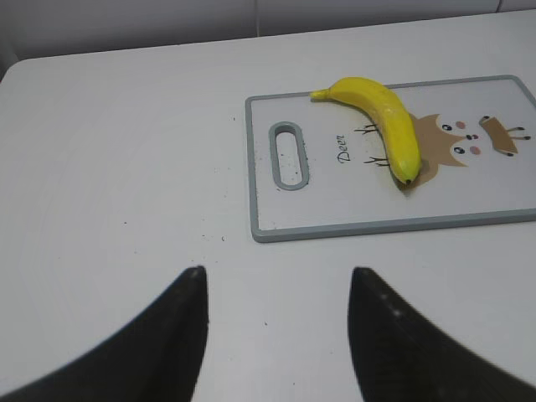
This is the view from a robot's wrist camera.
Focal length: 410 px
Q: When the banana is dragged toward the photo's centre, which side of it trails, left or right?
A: Right
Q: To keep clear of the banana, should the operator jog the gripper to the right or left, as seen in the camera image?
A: Left
